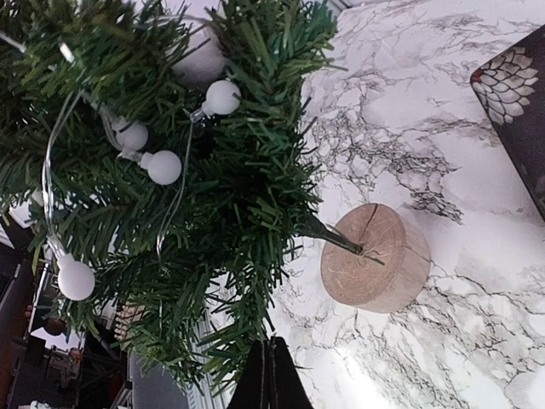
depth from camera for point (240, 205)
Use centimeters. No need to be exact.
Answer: 14 centimeters
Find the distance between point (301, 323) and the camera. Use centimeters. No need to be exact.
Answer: 33 centimeters
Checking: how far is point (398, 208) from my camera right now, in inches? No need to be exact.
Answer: 11 inches
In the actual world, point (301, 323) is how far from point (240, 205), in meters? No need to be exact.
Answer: 0.24 meters
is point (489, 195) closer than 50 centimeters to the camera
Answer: yes
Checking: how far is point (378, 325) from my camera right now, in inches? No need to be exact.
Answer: 10 inches
